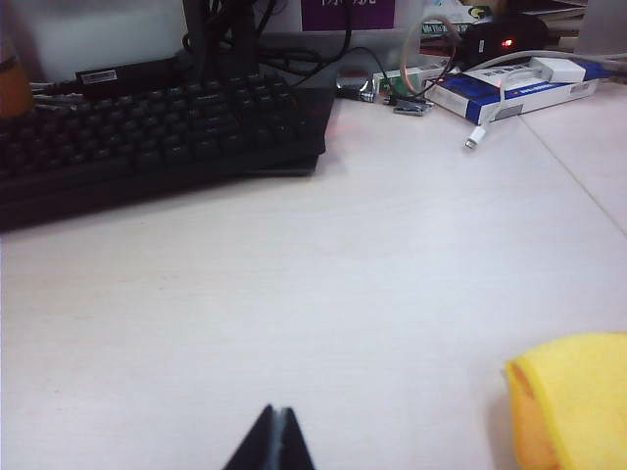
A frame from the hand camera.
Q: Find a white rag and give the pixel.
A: no white rag visible
Q: Give the pixel coordinates of a black keyboard.
A: (148, 128)
